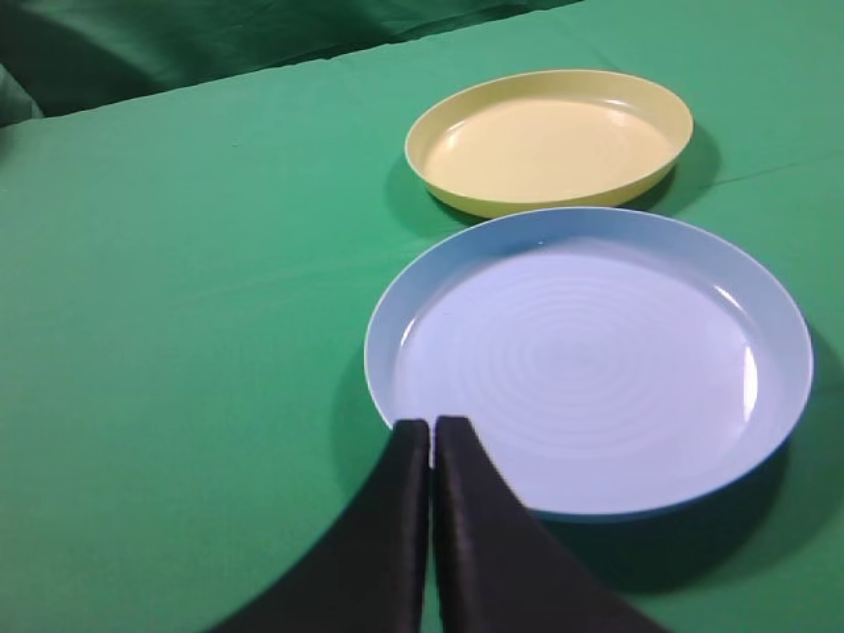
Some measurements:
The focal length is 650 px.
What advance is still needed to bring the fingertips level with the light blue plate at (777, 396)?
138 millimetres

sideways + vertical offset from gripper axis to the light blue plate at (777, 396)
right by 144 millimetres; down by 64 millimetres

